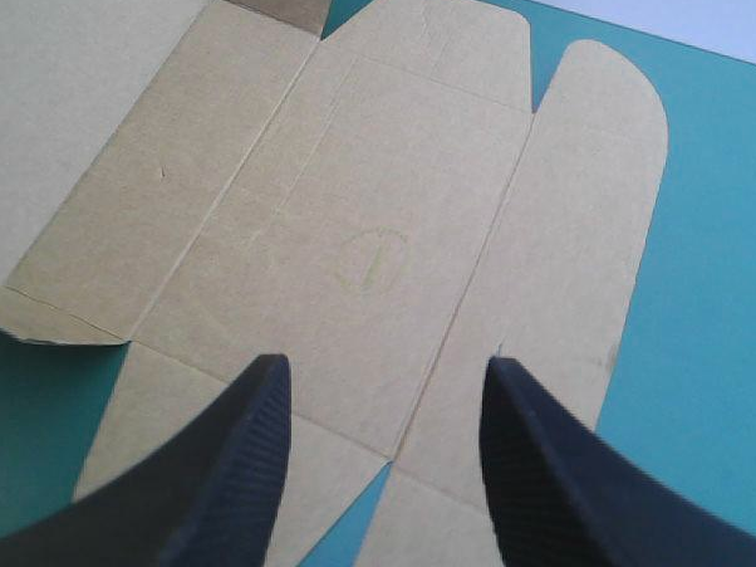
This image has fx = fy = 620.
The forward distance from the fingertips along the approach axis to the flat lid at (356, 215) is 31.5 cm.
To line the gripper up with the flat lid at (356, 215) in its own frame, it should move 1.9 cm to the left and 6.9 cm down.
